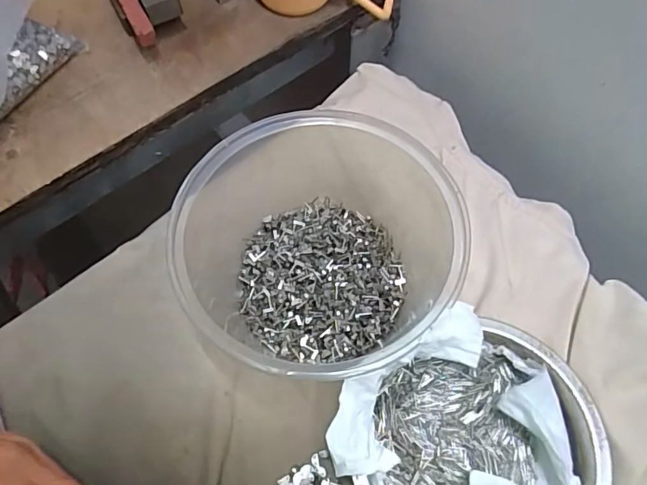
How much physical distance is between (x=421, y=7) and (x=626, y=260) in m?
0.260

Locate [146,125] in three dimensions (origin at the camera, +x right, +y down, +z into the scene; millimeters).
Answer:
(-116, -76, 319)

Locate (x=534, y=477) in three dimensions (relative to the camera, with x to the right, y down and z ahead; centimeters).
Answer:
(10.8, 12.0, 25.1)

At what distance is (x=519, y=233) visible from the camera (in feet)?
1.052

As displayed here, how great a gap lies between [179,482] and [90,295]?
4.94 inches

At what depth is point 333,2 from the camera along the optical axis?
363mm

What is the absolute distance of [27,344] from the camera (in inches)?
11.35

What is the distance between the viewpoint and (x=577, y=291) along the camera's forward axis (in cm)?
29.8

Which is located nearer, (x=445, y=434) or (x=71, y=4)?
(x=445, y=434)

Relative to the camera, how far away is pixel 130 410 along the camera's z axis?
26.7 cm

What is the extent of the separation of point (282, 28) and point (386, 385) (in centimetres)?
25.9

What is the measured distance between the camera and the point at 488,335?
267mm

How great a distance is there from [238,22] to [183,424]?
0.275m

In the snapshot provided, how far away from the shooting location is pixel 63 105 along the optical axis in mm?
324

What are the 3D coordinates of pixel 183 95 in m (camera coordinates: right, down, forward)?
(-0.094, -0.099, 0.327)

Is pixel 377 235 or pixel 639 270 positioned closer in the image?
pixel 377 235

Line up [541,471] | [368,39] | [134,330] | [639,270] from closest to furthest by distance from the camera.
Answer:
[541,471], [134,330], [639,270], [368,39]

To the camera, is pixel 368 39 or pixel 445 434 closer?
pixel 445 434

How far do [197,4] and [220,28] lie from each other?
0.102ft

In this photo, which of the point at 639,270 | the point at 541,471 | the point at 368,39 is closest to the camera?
the point at 541,471

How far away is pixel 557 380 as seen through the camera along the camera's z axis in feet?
0.829

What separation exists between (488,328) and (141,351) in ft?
0.644

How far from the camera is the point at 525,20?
406 mm
